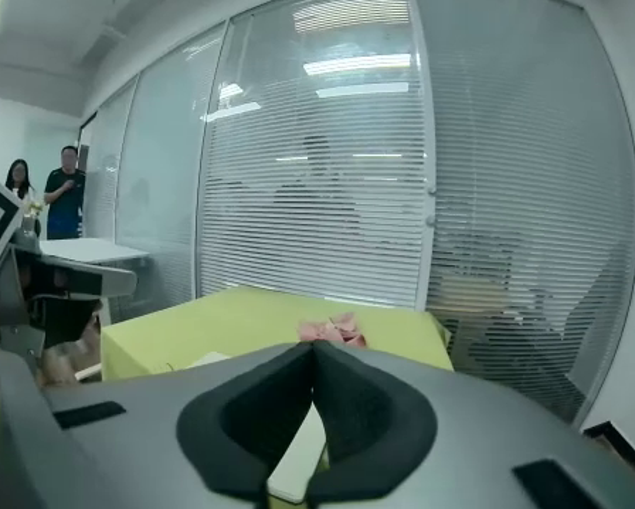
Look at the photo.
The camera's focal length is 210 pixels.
(1) Quick one: depth of pixel (421, 84), in cm? Roughly is fine. Tell me briefly.
Solution: The depth of pixel (421, 84) is 61 cm.
(2) Quick one: depth of pixel (158, 132), in cm? Roughly is fine. Tell me briefly.
Solution: The depth of pixel (158, 132) is 106 cm.
(3) Quick one: depth of pixel (299, 302), in cm? Roughly is fine. Tell me briefly.
Solution: The depth of pixel (299, 302) is 76 cm.
(4) Quick one: depth of pixel (308, 160), in cm? Roughly is fine. Tell me briefly.
Solution: The depth of pixel (308, 160) is 78 cm.
(5) Quick one: depth of pixel (136, 228), in cm? Roughly is fine. Tell me briefly.
Solution: The depth of pixel (136, 228) is 119 cm.
(6) Quick one: depth of pixel (364, 189), in cm? Roughly is fine. Tell me briefly.
Solution: The depth of pixel (364, 189) is 72 cm.
